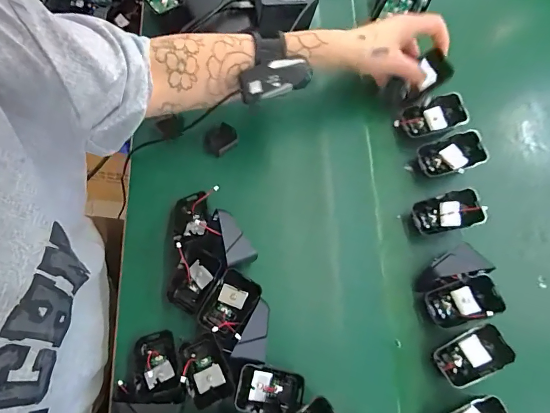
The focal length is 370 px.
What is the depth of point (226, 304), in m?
0.378
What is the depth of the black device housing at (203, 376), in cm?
37.3
